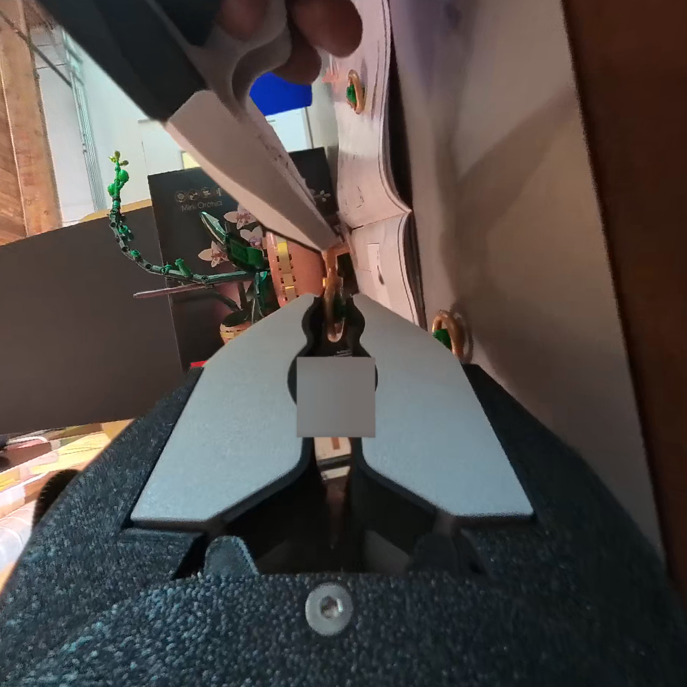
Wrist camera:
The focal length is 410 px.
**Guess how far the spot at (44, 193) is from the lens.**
Close to 158.1 inches.

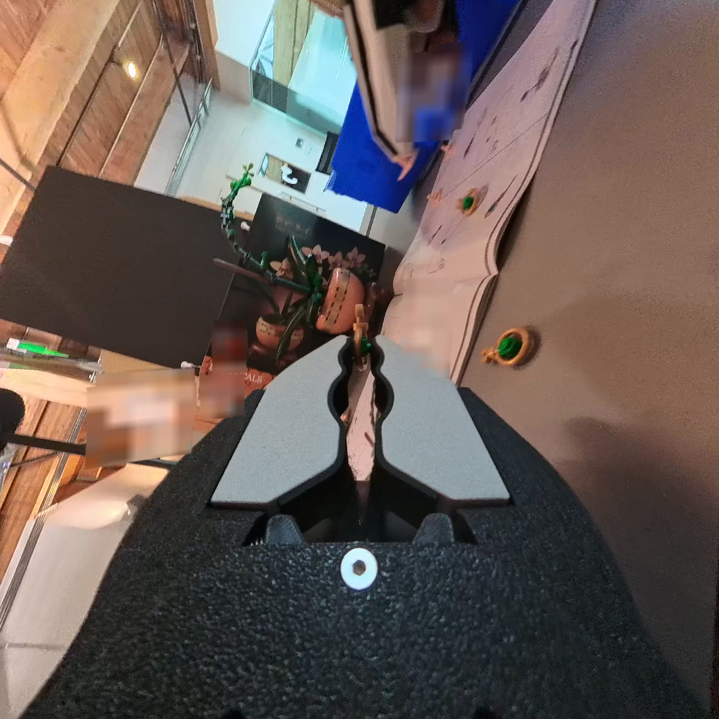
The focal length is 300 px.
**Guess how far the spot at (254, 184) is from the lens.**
Close to 190.0 inches.

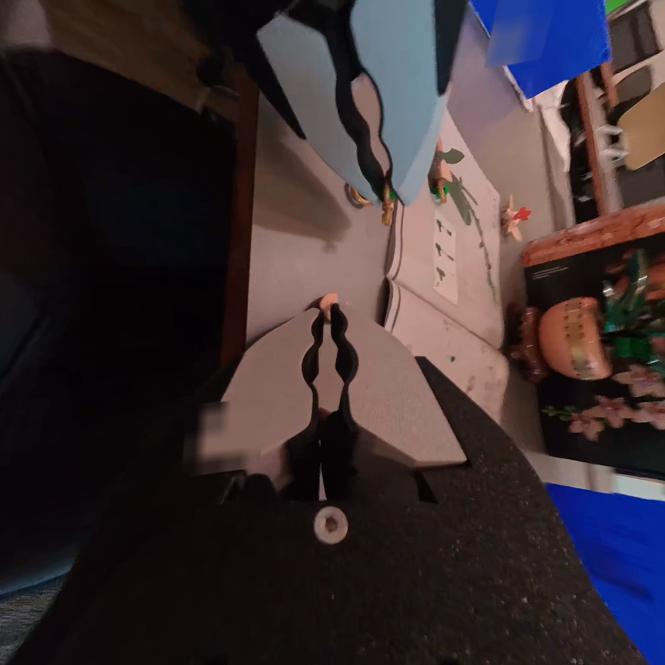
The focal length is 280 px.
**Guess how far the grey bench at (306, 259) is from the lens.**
Close to 5.8 inches.

